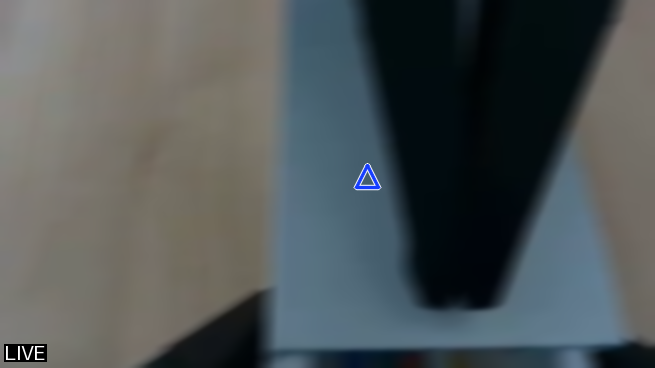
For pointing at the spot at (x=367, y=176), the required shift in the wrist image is up.
